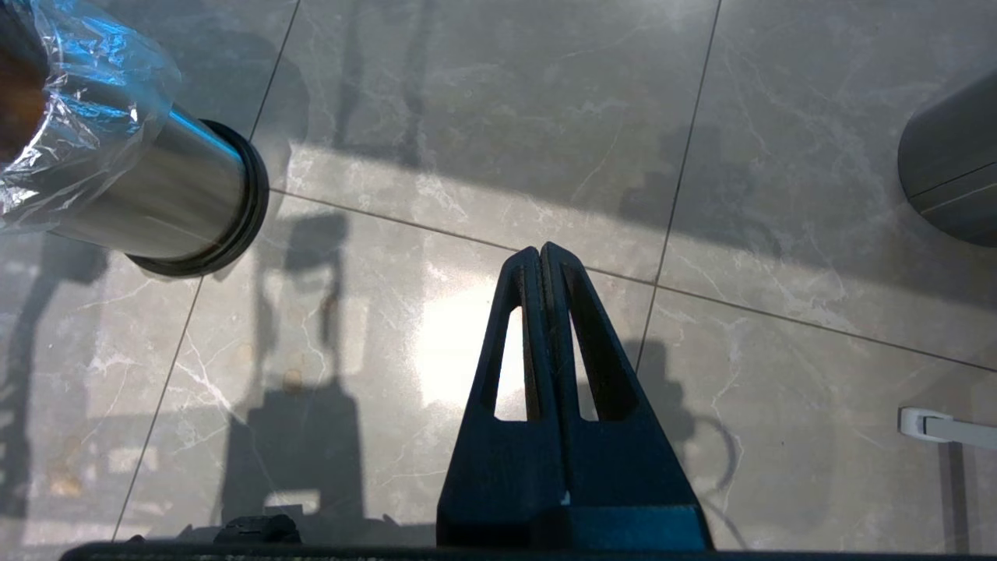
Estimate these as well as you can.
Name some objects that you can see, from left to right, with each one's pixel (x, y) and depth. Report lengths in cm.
metal trash can: [96, 147], 41.9 cm
clear plastic bag: [107, 90], 42.6 cm
gray cylindrical bin: [197, 198], 58.0 cm
white metal leg: [928, 425], 53.9 cm
gray cylindrical bin: [947, 150], 56.7 cm

